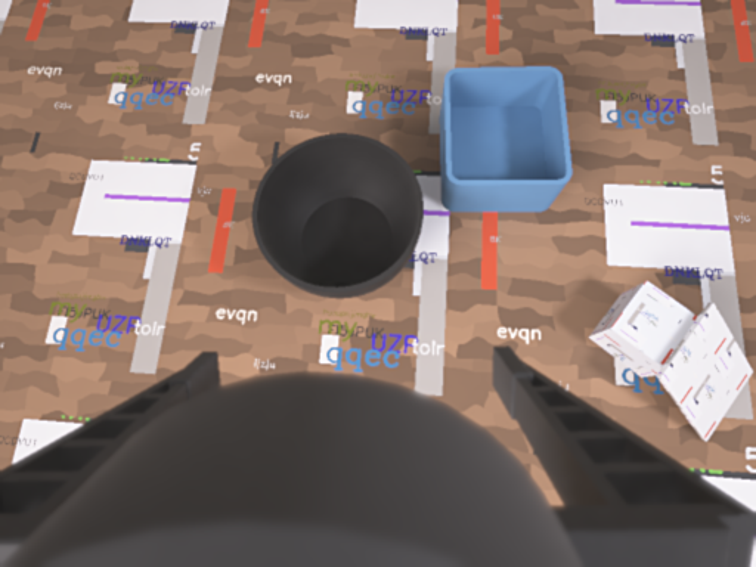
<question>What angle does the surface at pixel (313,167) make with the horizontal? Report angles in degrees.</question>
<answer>about 76 degrees</answer>
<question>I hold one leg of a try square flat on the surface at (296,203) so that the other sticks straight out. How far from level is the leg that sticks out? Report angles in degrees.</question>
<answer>about 28 degrees</answer>
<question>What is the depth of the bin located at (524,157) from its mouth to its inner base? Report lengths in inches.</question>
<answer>about 2.3 inches</answer>
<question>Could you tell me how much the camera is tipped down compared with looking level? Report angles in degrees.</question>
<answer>about 74 degrees</answer>
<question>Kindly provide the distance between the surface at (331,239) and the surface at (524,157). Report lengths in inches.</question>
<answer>about 9.4 inches</answer>
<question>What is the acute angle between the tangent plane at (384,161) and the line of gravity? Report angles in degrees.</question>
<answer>about 6 degrees</answer>
